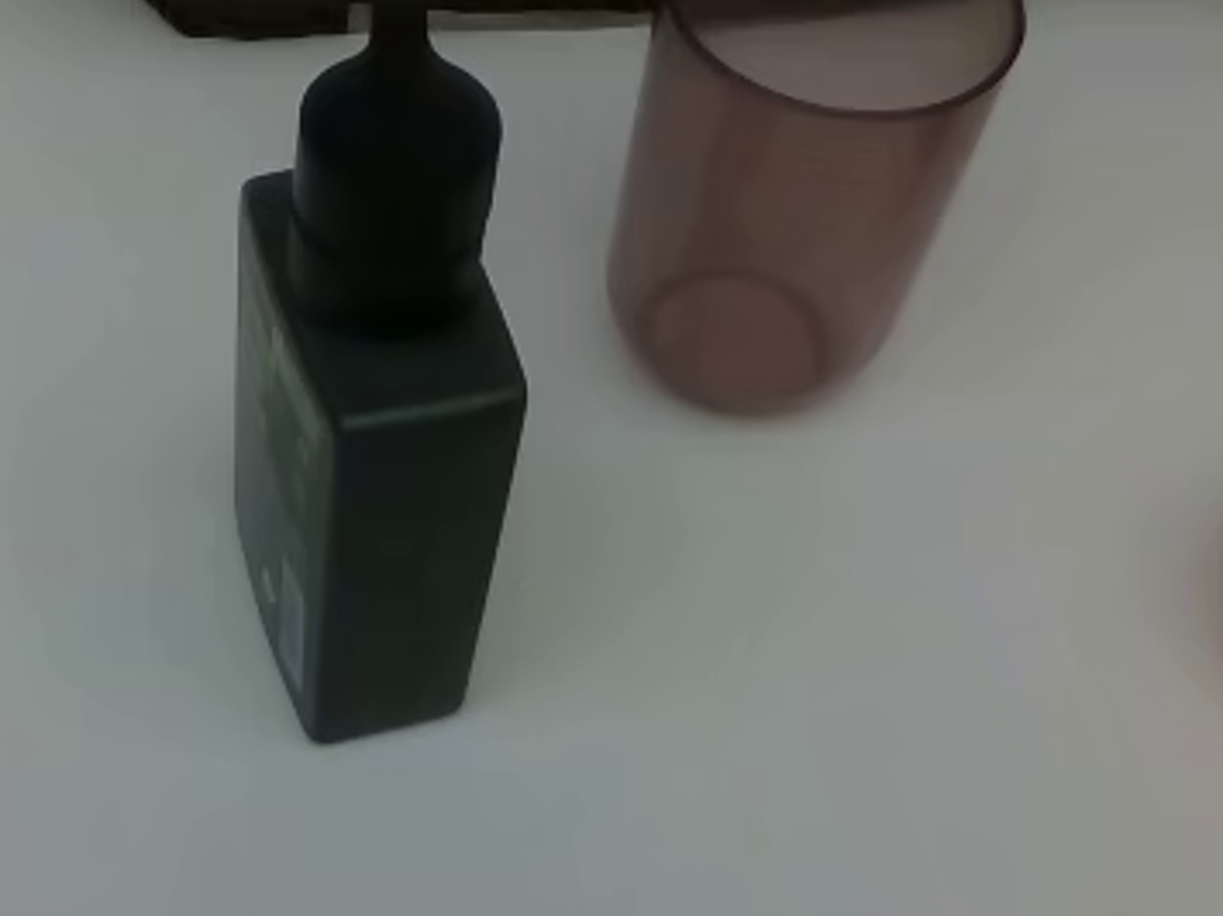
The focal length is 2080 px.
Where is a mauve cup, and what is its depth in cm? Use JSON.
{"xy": [835, 46], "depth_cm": 41.4}
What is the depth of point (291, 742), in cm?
41.2
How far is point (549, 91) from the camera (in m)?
0.53
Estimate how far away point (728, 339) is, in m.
0.44
